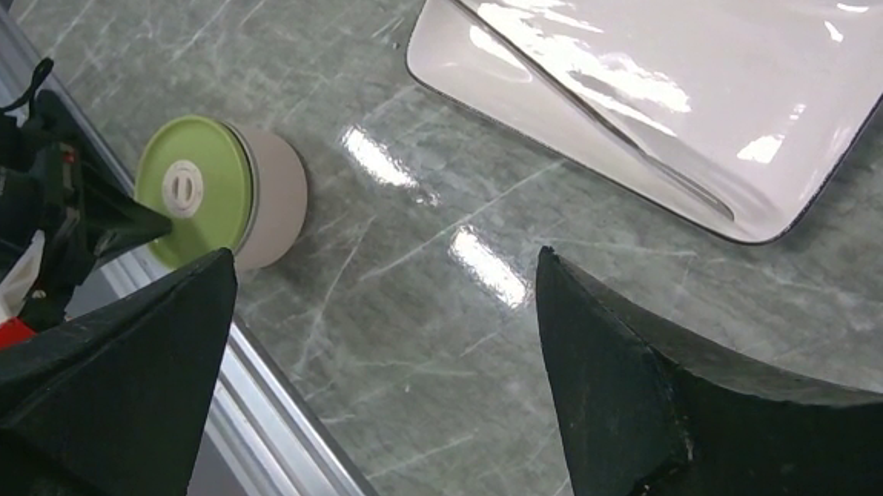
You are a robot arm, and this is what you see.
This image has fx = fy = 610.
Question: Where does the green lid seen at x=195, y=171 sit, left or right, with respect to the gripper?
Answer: Left.

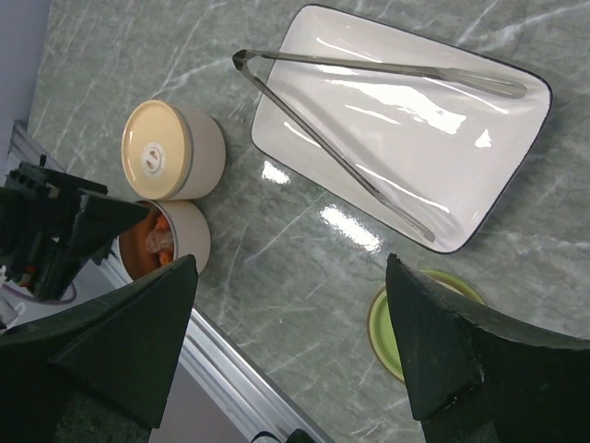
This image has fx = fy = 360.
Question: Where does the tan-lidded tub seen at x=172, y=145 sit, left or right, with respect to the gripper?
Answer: Left.

